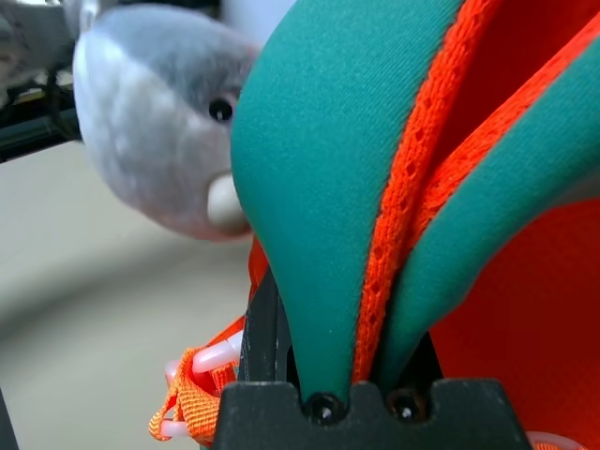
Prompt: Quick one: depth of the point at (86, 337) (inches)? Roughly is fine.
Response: Approx. 12 in.

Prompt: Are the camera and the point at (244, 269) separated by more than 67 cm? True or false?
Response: False.

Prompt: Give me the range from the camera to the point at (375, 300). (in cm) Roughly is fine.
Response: Approx. 7 cm.

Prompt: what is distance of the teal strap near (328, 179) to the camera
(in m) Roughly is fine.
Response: Approx. 0.06 m.

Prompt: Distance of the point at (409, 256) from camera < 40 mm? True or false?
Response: False.

